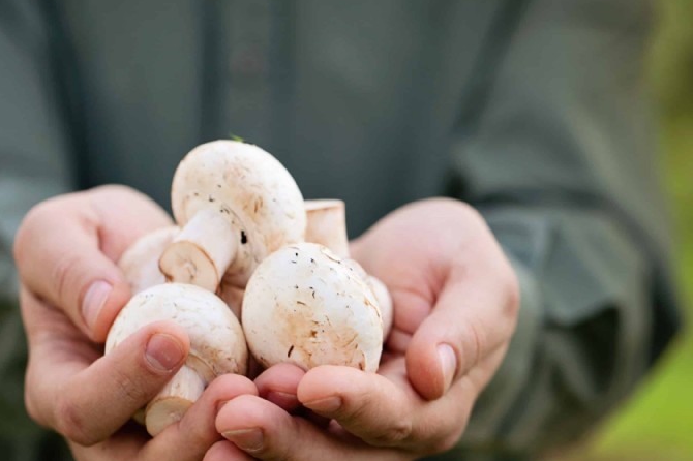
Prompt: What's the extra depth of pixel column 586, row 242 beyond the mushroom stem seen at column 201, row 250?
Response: 16.5 cm, approximately.

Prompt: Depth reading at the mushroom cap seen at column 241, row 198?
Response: Its depth is about 51.6 cm.

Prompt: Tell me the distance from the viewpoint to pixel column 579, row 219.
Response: Somewhere near 68.6 cm.

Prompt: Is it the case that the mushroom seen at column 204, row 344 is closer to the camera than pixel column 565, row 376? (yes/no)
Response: yes

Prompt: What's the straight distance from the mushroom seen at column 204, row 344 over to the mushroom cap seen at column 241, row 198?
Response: 6.1 cm

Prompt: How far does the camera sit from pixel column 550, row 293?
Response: I'd estimate 64.8 cm.

